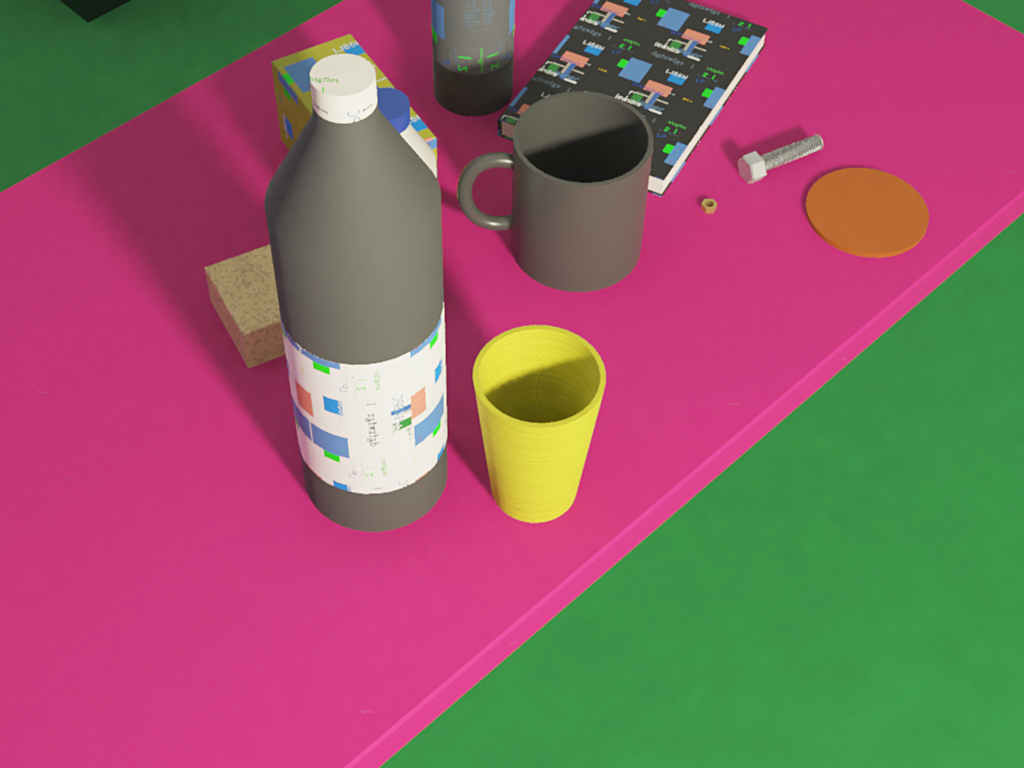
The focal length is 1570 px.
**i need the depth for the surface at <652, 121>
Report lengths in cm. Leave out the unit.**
114.8

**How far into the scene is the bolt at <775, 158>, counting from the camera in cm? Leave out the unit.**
113.0

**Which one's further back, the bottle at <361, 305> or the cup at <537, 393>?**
cup

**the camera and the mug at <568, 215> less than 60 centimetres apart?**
no

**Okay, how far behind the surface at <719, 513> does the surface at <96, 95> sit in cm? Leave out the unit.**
46.0

